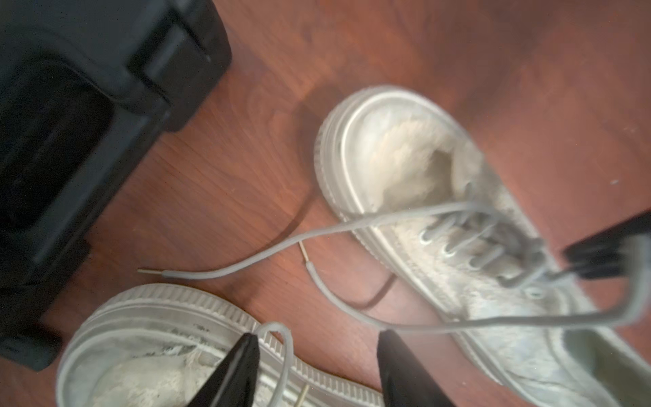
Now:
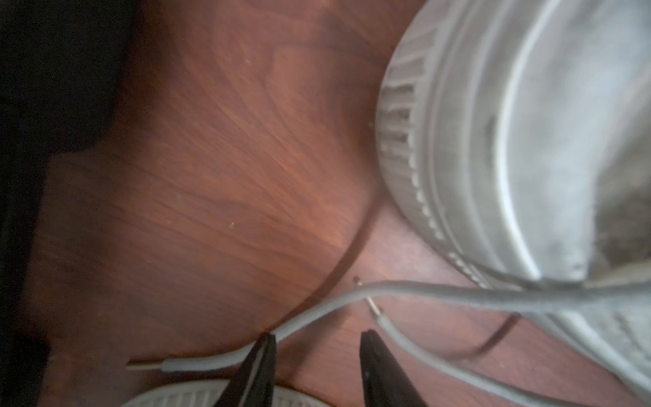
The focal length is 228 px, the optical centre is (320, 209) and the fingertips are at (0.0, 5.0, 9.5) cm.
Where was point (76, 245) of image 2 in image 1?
[140, 183]
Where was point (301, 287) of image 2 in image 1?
[265, 236]
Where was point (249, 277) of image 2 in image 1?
[234, 223]
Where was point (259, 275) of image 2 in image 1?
[241, 223]
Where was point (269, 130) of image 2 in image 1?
[265, 145]
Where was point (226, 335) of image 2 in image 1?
[209, 260]
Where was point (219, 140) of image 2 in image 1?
[239, 145]
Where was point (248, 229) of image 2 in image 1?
[242, 194]
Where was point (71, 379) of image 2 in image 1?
[94, 274]
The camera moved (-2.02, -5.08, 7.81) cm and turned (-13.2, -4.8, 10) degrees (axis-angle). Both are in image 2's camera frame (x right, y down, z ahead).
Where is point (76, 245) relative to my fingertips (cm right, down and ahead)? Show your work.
Match in image 1: (140, 183)
Lens distortion: small
Corrected for the turn = (140, 183) rotated by (13.2, 4.8, -10) degrees = (157, 161)
Shift in y = 161 − 245 = -84 px
Pixels from centre = 161 − 209 = -48 px
Depth = (focal length × move down − pixels from centre × move ahead) ÷ shift = (228 × (-5.08) − (-48) × 7.81) ÷ (-84) = (-1158.24 − (-374.88)) ÷ (-84) = -783.36 ÷ (-84) = 9.3 cm
Right of the camera ≈ -9.9 cm
Down from the camera ≈ 1.3 cm
From the fingertips = (right, down, depth) − fingertips = (-9.9, 1.3, 9.3) − (0.0, 5.0, 9.5) = (-9.9, -3.7, -0.2) cm
If I closed now, would that point be between the fingertips? no
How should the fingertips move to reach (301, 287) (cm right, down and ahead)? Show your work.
Match in image 1: (265, 236)
Lens distortion: small
Corrected for the turn = (265, 236) rotated by (13.2, 4.8, -10) degrees = (286, 191)
Shift in y = 191 − 287 = -96 px
Pixels from centre = 191 − 209 = -18 px
Depth = (focal length × move down − pixels from centre × move ahead) ÷ shift = (228 × (-5.08) − (-18) × 7.81) ÷ (-96) = (-1158.24 − (-140.58)) ÷ (-96) = -1017.66 ÷ (-96) = 10.6 cm
Right of the camera ≈ -0.9 cm
Down from the camera ≈ 3.4 cm
From the fingertips = (right, down, depth) − fingertips = (-0.9, 3.4, 10.6) − (0.0, 5.0, 9.5) = (-0.9, -1.6, 1.1) cm
If I closed now, would that point be between the fingertips? no
